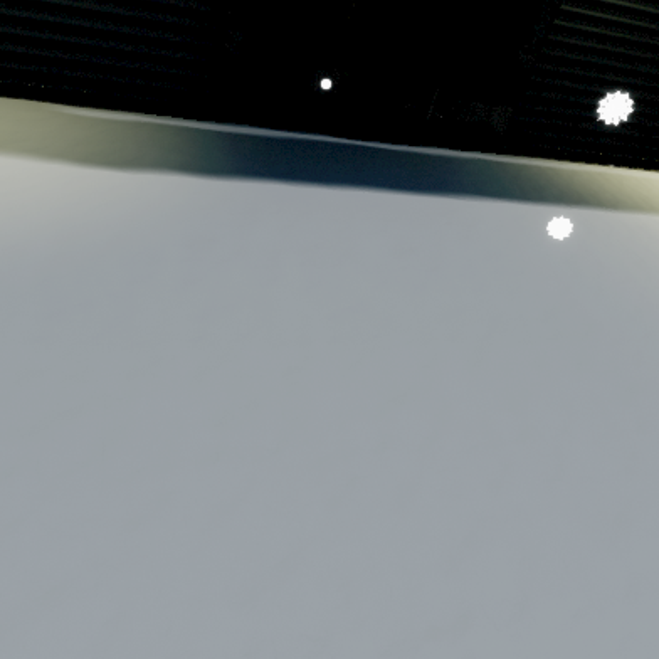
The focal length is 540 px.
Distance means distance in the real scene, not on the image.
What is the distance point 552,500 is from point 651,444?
27.9 inches

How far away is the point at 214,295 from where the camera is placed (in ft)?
8.55

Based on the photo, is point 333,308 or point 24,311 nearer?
point 24,311

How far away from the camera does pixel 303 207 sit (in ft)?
11.8

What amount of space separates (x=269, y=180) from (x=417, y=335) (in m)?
1.81

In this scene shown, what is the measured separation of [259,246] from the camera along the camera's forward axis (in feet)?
10.1

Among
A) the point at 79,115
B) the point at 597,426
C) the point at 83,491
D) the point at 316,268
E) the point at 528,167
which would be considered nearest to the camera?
the point at 83,491

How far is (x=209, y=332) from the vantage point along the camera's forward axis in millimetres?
2360

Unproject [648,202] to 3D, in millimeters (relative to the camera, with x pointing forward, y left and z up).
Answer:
(5425, -3067, 1246)

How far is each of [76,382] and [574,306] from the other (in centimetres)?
279

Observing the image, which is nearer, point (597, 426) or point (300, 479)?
point (300, 479)

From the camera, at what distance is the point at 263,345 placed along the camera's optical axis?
237 cm

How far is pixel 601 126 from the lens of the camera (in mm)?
6495

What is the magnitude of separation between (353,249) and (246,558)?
211 cm

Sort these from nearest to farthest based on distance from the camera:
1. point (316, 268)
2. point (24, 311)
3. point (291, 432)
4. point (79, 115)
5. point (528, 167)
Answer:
point (291, 432), point (24, 311), point (316, 268), point (79, 115), point (528, 167)

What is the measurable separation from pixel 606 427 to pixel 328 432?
4.25 feet

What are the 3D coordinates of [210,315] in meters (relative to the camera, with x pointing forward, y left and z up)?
(2.45, 0.55, 0.07)

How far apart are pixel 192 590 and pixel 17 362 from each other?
1109mm

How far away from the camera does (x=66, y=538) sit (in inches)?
59.2

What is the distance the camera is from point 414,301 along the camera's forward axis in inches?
116

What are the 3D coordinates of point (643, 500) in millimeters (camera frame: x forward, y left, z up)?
(2189, -1196, -650)

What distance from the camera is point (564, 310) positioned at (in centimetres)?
327
